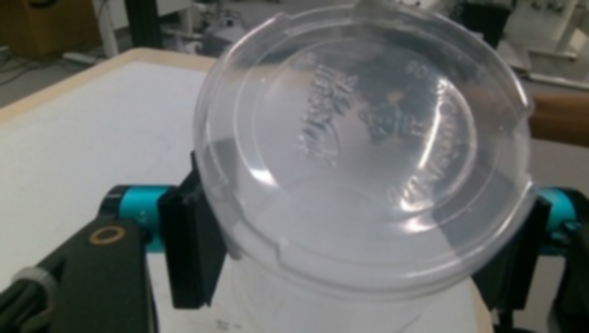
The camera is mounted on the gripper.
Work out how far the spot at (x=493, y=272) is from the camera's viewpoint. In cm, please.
8
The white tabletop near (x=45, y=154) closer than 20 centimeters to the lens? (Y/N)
N.
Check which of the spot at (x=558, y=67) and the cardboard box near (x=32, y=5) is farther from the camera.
spot at (x=558, y=67)
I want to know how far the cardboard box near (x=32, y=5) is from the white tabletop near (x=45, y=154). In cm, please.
218
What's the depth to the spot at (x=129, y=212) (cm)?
8
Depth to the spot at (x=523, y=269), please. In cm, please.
8
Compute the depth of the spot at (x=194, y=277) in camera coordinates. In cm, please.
8
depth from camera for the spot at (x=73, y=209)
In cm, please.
31
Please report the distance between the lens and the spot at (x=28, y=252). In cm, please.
27
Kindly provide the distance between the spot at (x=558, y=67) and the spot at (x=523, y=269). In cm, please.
337
